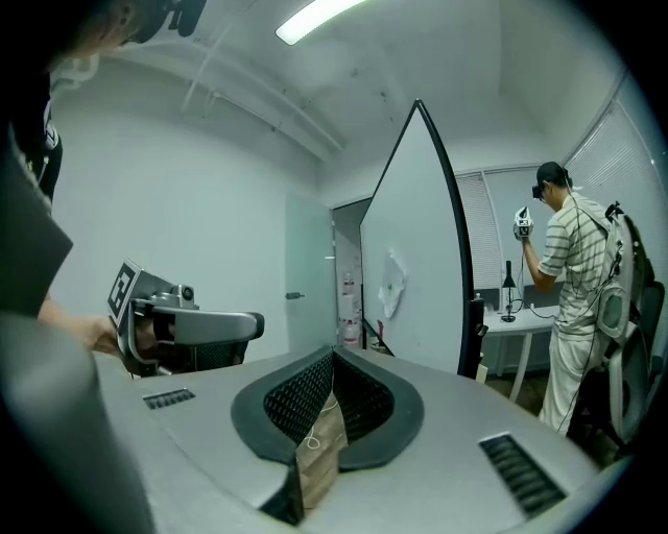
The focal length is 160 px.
Q1. Is distance camera to the whiteboard at pixel (418, 272) smaller than 20 centimetres? Yes or no?
A1. no

Q2. What's farther from the viewpoint: point (264, 292) or point (317, 128)?
A2. point (317, 128)

Q3. farther from camera: point (445, 282) or point (353, 237)?
A3. point (353, 237)

Q4. So how far away from us is point (259, 153) in this picture? Round it. Write numbers in words.
A4. one hundred sixty-two centimetres

Q5. depth from camera for point (423, 315)
Round it. Write numbers in words.
A5. forty-one centimetres

